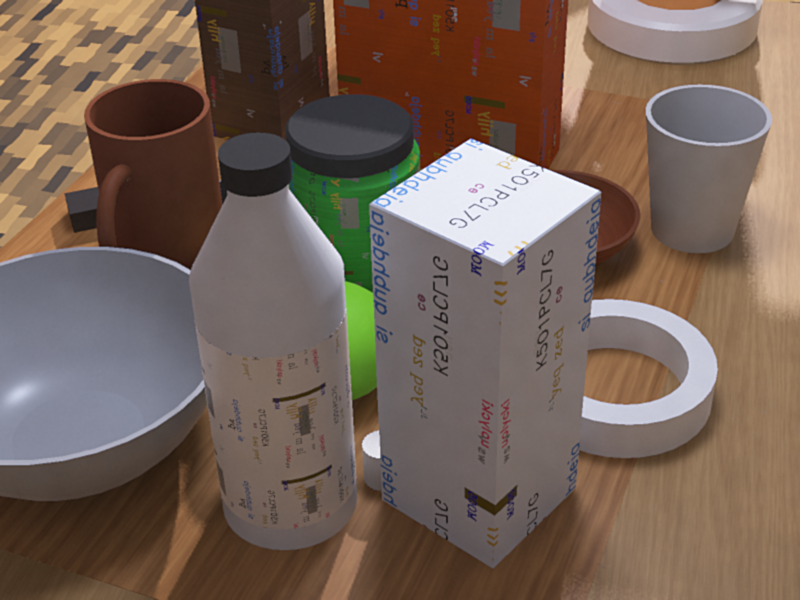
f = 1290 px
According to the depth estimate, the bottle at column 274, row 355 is 559 mm from the camera.
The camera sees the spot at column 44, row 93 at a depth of 2397 mm.
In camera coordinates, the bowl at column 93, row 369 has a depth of 734 mm.
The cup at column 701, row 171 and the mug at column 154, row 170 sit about 325 mm from each other.
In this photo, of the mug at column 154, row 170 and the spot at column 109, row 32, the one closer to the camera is the mug at column 154, row 170.
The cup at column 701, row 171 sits 779 mm from the camera.
